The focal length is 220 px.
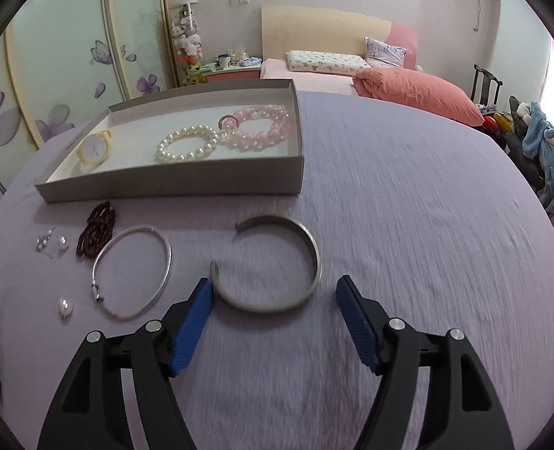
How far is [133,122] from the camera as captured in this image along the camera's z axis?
27.9 cm

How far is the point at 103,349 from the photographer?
2.10 inches

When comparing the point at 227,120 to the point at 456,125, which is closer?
the point at 227,120

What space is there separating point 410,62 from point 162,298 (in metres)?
2.458

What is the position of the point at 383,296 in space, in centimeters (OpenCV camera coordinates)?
(6.3, 4.3, 11.8)

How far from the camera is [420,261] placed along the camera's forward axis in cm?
13.1

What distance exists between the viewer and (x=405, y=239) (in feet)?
0.468

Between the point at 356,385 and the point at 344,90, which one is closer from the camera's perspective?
the point at 356,385

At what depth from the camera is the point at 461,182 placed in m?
0.186

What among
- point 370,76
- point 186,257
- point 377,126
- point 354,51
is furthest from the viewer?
point 354,51

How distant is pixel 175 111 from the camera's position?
281 millimetres

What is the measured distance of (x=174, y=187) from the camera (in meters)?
0.159

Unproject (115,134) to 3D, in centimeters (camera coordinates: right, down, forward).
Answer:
(-25.0, -14.0, 25.9)

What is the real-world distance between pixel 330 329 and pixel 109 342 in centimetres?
10.6

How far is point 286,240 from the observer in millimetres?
144

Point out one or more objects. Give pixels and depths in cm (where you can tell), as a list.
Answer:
- purple-covered counter (403,223): 15.1 cm
- small pearl earrings (62,241)
- open silver cuff (314,249): 13.3 cm
- pink bead bracelet (261,127)
- dark red bead strand (96,230)
- yellow watch (95,149): 19.4 cm

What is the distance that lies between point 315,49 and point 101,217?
6.938 feet

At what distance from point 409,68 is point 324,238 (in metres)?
2.354
